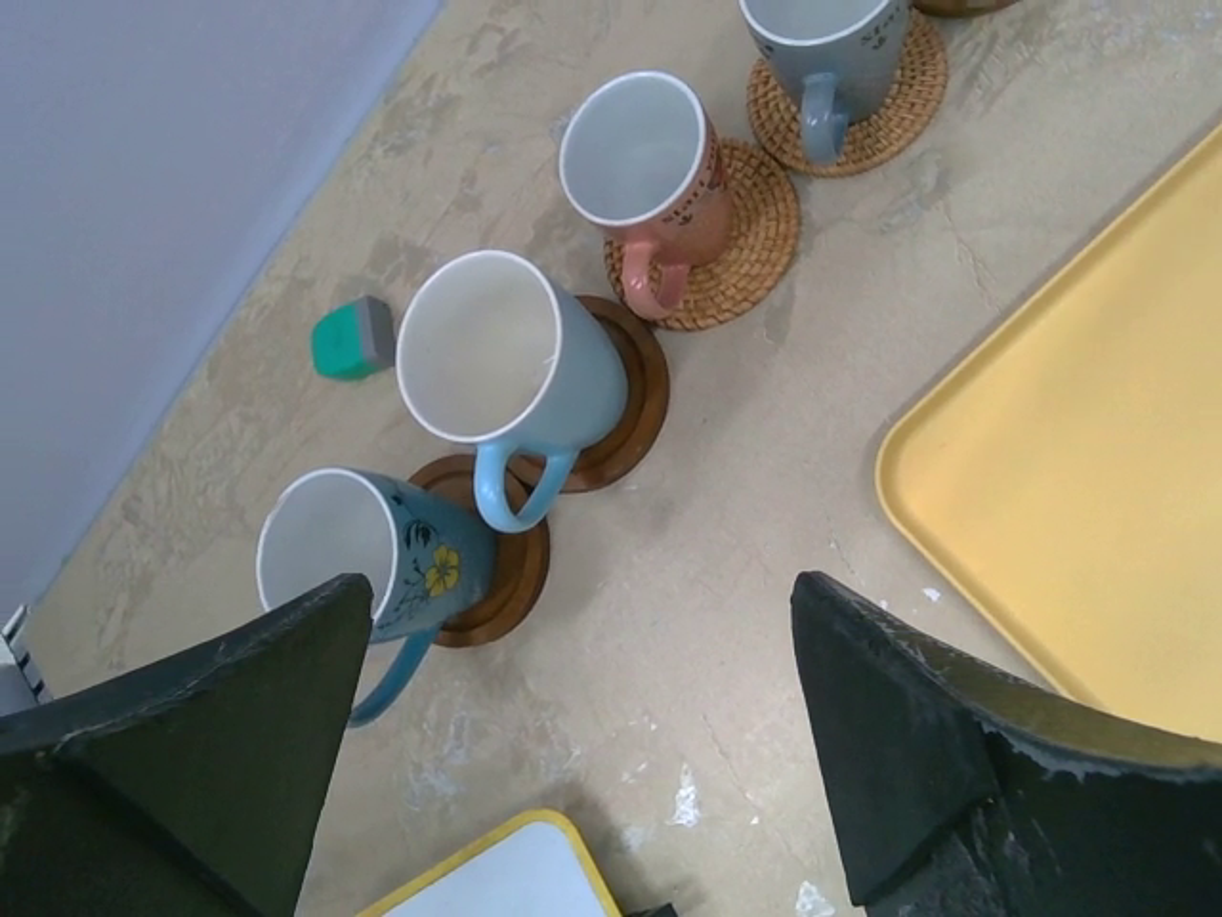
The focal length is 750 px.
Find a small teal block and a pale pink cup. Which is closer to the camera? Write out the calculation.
Small teal block: at (354, 335), depth ~ 45.9 cm
Pale pink cup: at (642, 172), depth ~ 35.9 cm
Depths: 35.9 < 45.9
Closer: pale pink cup
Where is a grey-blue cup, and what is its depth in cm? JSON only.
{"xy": [829, 52], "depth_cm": 29.5}
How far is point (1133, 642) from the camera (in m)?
0.301
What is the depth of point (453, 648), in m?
0.417
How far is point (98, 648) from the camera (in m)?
0.547
